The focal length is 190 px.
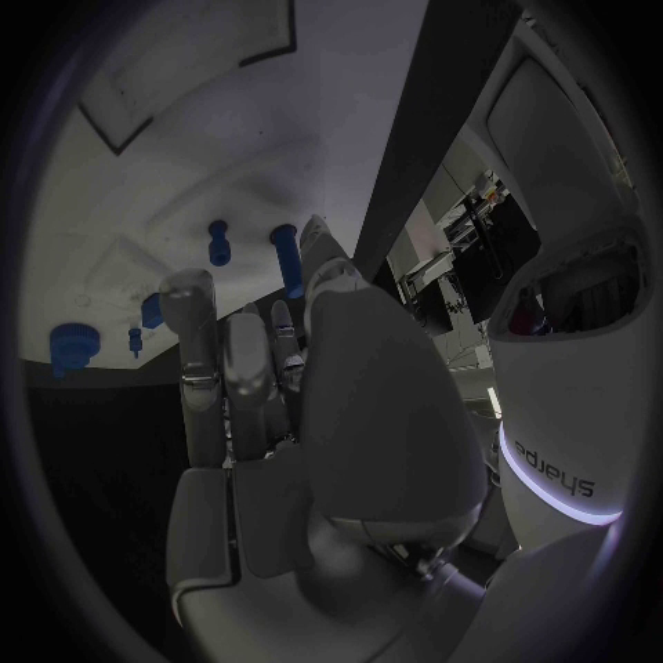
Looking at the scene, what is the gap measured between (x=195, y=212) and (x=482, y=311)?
1246 mm

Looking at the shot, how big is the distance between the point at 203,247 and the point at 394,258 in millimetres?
1532

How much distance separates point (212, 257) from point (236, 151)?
0.050m

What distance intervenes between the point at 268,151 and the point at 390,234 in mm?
204

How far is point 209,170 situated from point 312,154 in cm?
5.6

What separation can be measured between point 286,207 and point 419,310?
1.677 meters

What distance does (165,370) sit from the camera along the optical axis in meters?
0.286

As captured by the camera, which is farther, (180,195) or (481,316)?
(481,316)

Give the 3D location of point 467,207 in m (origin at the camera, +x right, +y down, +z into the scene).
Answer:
(0.725, -0.510, 0.715)

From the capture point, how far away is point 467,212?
0.724 m

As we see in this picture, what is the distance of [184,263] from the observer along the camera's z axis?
0.111 m

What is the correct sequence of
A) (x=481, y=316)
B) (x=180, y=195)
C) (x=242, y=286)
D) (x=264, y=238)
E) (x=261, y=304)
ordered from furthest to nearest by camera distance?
1. (x=481, y=316)
2. (x=261, y=304)
3. (x=242, y=286)
4. (x=264, y=238)
5. (x=180, y=195)

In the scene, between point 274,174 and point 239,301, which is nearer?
point 274,174

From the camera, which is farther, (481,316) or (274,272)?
(481,316)

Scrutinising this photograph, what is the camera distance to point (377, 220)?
0.193 metres

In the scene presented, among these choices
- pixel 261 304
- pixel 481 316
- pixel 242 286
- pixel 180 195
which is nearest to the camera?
pixel 180 195

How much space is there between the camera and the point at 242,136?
0.212ft

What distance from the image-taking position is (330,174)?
0.111m

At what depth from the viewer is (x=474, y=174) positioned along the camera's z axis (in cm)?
55.2

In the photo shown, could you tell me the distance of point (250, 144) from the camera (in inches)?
2.75

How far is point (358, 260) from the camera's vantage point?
0.275 meters

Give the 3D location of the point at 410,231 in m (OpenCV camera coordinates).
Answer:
(0.628, -0.598, 1.232)

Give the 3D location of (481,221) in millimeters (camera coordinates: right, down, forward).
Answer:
(772, -439, 677)
